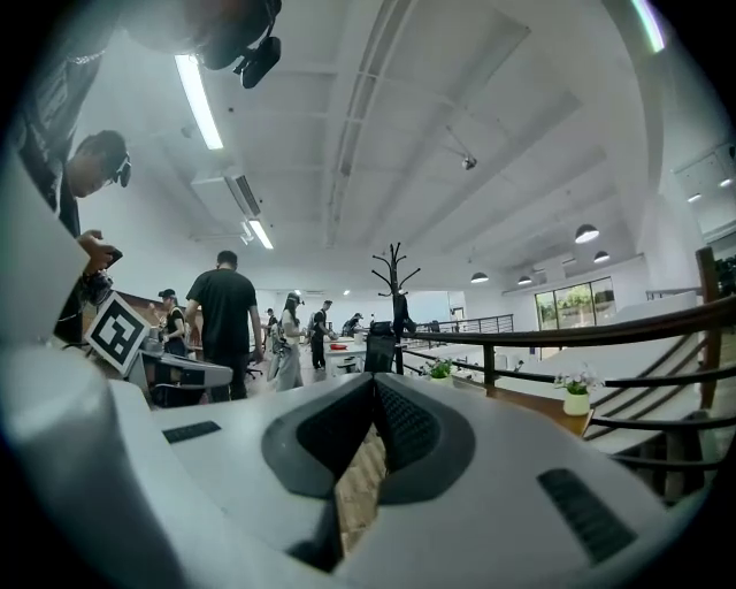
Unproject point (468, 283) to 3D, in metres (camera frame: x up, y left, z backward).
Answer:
(0.195, -3.203, -5.314)

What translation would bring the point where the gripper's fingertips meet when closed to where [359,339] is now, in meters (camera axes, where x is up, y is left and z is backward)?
(-0.957, 0.242, -3.274)

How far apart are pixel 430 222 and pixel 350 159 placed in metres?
2.719

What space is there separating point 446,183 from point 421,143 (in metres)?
1.066

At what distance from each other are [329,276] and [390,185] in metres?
2.914

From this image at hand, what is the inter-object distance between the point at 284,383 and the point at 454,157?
4.438 m

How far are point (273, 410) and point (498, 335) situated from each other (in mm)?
1149

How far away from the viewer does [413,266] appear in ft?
16.624

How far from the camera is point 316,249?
4788 mm

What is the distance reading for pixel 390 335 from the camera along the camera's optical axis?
6.593 ft

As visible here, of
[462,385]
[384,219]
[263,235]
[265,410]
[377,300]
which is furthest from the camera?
[377,300]

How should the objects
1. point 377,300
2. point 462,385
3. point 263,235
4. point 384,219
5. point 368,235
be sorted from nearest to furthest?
point 462,385
point 263,235
point 384,219
point 368,235
point 377,300

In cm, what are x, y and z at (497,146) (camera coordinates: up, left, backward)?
(228.0, -200.2, -192.6)

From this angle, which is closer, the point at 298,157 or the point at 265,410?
the point at 265,410

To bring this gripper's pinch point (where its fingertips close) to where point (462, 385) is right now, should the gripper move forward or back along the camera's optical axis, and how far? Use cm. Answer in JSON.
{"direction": "forward", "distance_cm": 71.7}

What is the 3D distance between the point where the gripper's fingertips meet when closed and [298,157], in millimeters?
3020

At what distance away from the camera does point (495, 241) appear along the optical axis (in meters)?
4.425

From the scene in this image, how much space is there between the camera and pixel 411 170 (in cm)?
265.2

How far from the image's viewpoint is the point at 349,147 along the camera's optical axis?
1969mm

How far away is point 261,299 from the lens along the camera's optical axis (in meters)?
4.681

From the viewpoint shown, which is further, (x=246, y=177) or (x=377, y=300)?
(x=377, y=300)

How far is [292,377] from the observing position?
2.270m

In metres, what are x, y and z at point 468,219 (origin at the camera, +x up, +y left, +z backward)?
(1.745, -2.398, -3.811)

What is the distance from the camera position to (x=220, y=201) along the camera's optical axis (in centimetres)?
190.7

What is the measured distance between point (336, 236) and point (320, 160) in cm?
229.8

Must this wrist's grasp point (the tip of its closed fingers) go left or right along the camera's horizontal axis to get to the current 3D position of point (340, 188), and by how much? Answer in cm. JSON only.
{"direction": "left", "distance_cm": 52.3}
